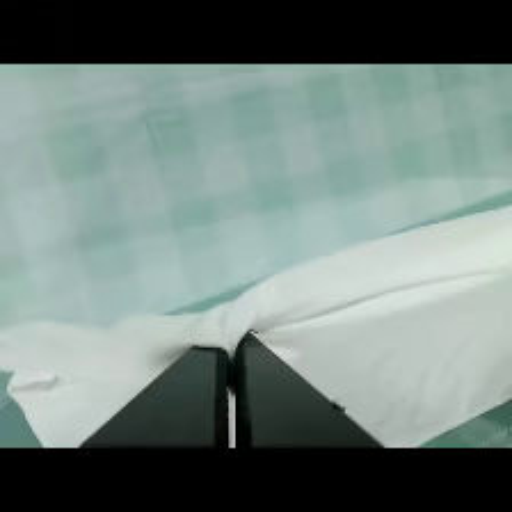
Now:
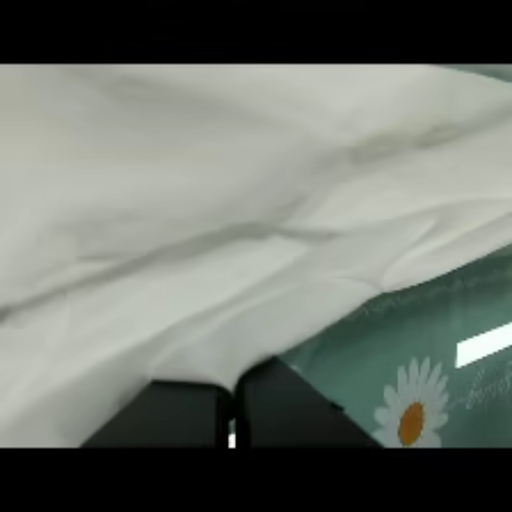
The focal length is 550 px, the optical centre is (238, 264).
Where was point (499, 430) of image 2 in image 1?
out of view
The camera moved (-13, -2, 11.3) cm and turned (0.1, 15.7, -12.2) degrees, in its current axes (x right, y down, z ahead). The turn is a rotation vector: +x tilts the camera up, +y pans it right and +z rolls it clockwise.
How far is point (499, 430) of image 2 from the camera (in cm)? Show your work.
In image 1: out of view, so can't triangulate
Depth ≈ 57.3 cm
